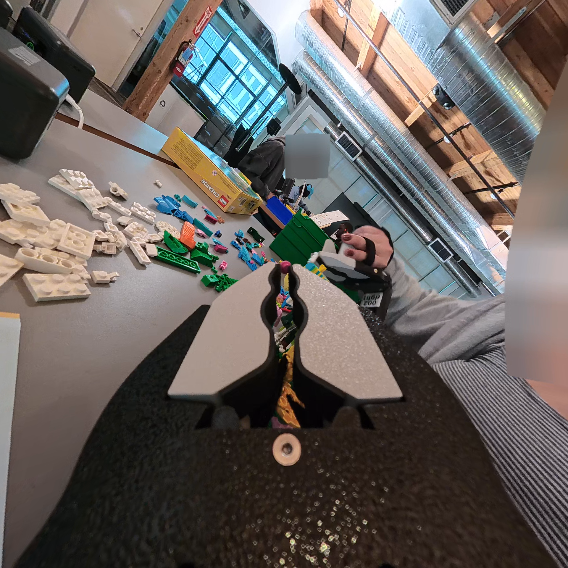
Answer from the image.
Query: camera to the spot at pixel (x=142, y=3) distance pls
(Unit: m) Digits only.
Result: 3.35
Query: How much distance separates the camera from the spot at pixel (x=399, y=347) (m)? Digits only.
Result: 0.08
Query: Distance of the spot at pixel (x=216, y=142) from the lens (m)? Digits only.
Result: 4.80
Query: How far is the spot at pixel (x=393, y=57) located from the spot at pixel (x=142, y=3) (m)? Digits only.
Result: 3.75
